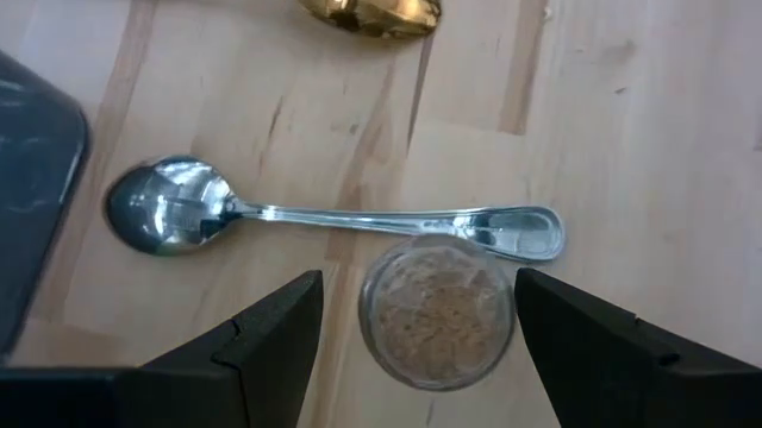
If the gripper travels 60 millimeters the way it's pointing, do its fingertips pass the point level with the spoon at (332, 220)? Return a boolean.
Answer:
true
In this wrist-camera image, is the small spice jar at (438, 312) closer to the camera than the spoon at (332, 220) or farther from it?
Answer:
closer
Hey, can you tell me whether the gripper is to the left of the spoon at (332, 220)? Return a boolean.
Answer:
false
From what you can see on screen, is the small spice jar at (438, 312) up or down from the spoon at (332, 220)?
Answer:
down
